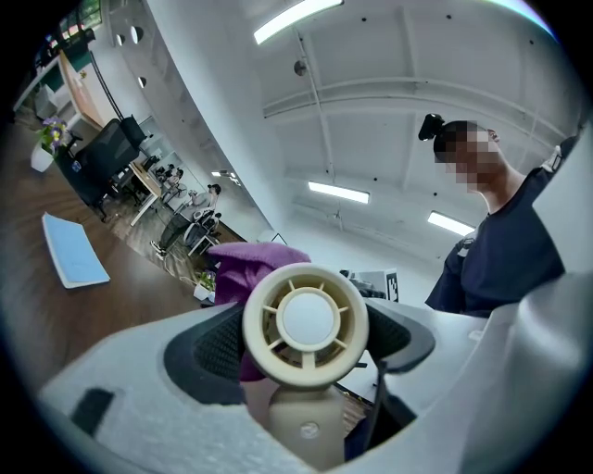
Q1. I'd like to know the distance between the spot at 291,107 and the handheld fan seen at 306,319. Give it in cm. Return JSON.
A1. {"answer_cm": 309.9}

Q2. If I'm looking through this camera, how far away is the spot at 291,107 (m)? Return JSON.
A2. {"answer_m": 2.061}

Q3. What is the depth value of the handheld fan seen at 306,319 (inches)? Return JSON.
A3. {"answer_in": 3.2}

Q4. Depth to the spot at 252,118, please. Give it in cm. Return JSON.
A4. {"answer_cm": 229.0}

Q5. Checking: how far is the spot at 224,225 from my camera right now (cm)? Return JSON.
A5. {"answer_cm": 461.4}

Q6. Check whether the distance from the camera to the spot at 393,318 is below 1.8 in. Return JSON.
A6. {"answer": false}

